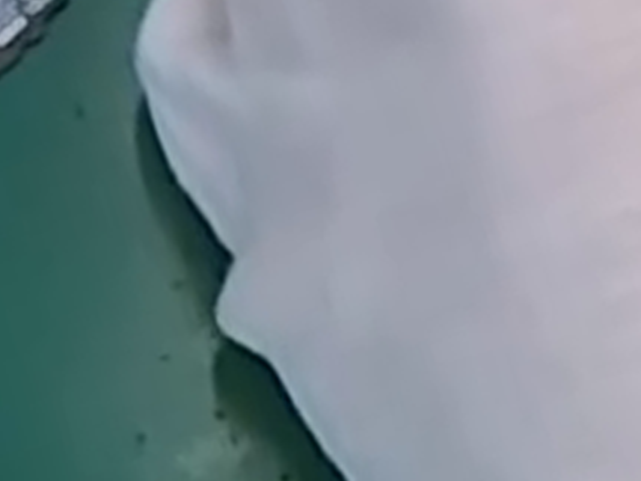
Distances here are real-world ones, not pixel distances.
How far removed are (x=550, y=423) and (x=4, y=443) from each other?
2.95 inches

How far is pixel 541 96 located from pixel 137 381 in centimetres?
7.8

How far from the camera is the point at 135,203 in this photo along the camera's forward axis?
0.205 meters

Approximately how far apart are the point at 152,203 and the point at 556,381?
7.5cm

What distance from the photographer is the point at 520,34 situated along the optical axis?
5.36 inches

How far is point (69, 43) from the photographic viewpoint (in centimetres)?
21.1

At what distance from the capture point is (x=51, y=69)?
21.0 cm

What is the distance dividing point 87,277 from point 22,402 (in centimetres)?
1.6

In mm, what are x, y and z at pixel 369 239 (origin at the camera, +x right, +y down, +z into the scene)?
(4, 0, 154)

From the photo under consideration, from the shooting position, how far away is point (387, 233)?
0.499ft

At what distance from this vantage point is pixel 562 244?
138 millimetres

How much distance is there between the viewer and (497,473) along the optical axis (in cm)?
15.0

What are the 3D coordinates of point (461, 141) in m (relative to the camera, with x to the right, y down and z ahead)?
(0.011, -0.008, 0.141)

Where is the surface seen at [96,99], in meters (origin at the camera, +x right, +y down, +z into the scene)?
(-0.027, -0.017, 0.209)

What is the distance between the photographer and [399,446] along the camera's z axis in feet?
0.541

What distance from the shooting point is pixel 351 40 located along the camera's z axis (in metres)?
0.149
